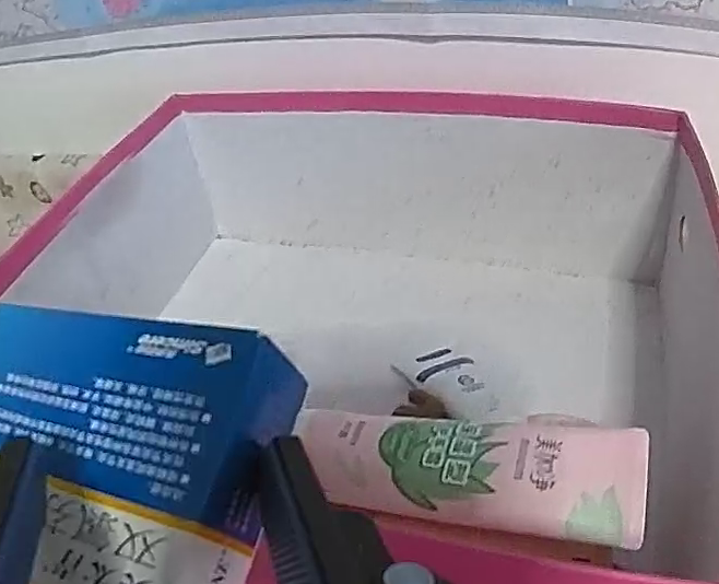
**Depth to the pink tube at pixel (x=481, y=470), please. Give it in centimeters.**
22.0

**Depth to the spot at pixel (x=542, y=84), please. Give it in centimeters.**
35.6

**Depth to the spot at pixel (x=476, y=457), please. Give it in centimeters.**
22.4

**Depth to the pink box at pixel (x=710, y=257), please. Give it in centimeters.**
24.6

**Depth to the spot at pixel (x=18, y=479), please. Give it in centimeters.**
9.2

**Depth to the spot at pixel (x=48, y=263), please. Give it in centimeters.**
29.2

